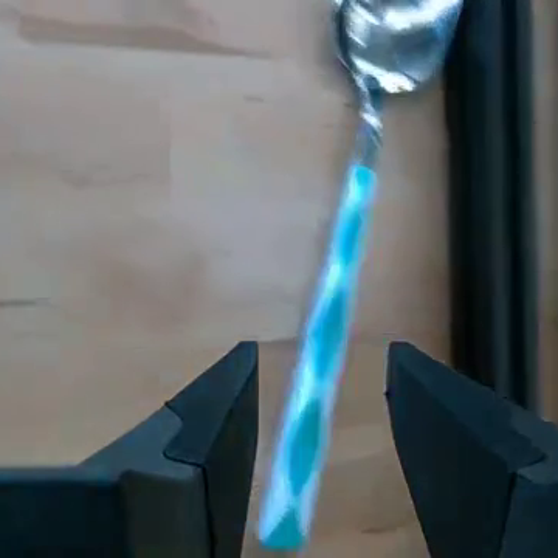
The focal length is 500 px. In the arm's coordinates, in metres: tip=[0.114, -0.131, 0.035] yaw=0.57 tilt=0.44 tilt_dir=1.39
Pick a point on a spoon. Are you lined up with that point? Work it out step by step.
Spoon: pixel (396, 33)
Where the gripper would land: (263, 330)
Offset right in the image ≈ 0.044 m
Offset up in the image ≈ 0.099 m
Image right, in the arm's axes = (cos(yaw), sin(yaw)) = (cos(0.57), sin(0.57)) = (0.842, 0.540)
Image up, in the arm's axes = (-sin(yaw), cos(yaw)) = (-0.540, 0.842)
Move = offset right × image right + offset up × image up = 0.044 × (0.842, 0.540) + 0.099 × (-0.540, 0.842) = (-0.016, 0.107) m
Goal = tip + move = (0.114, -0.131) + (-0.016, 0.107) = (0.098, -0.024) m
Length of the move = √((-0.016)² + 0.107²) = 0.108 m
Lined up (within 0.02 m)? 0.108 ≥ 0.02, so no
